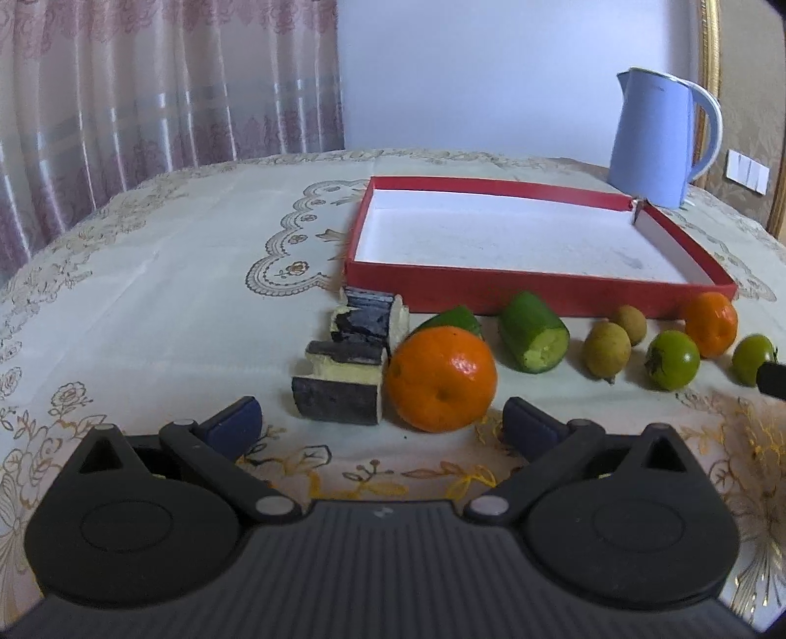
the on-screen vertical direction for getting the blue kettle @ (653,167) to the green fruit @ (672,360) is down
The direction the green fruit @ (672,360) must move sideways to be horizontally centred in the image is left.
compared to the small orange @ (440,380), the blue kettle @ (653,167) is more to the right in this shot.
To be horizontally centred in the photo, the cream embroidered cloth @ (184,300) would need to move right.
In this shot, the vertical image direction of the small orange @ (440,380) with respect to the blue kettle @ (653,167) is down.
toward the blue kettle @ (653,167), the camera-relative depth direction for the small orange @ (440,380): farther
depth from camera, the cream embroidered cloth @ (184,300) vs the small orange @ (440,380): farther
